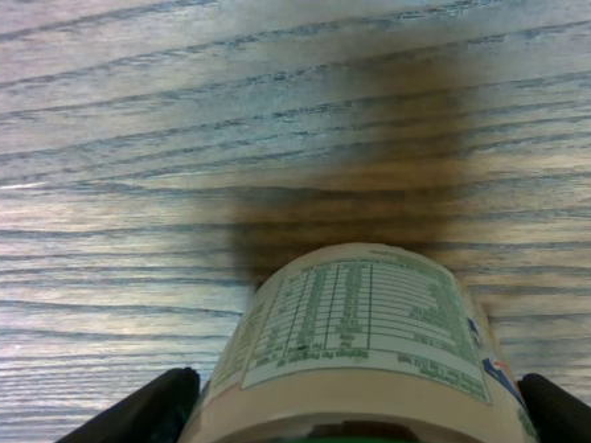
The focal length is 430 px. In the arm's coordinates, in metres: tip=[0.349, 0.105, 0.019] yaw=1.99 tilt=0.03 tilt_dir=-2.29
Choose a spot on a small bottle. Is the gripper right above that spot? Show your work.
Small bottle: at (354, 318)
Where the gripper would land: (359, 327)
Offset right in the image ≈ -0.001 m
Offset up in the image ≈ 0.025 m
Image right, in the arm's axes = (cos(yaw), sin(yaw)) = (cos(1.99), sin(1.99)) = (-0.407, 0.913)
Image up, in the arm's axes = (-sin(yaw), cos(yaw)) = (-0.913, -0.407)
Move = offset right × image right + offset up × image up = -0.001 × (-0.407, 0.913) + 0.025 × (-0.913, -0.407) = (-0.022, -0.011) m
New position = tip + move = (0.349, 0.105) + (-0.022, -0.011) = (0.327, 0.094) m
Distance to move = √((-0.022)² + (-0.011)²) = 0.025 m
Lined up (within 0.02 m)? 0.025 ≥ 0.02, so no
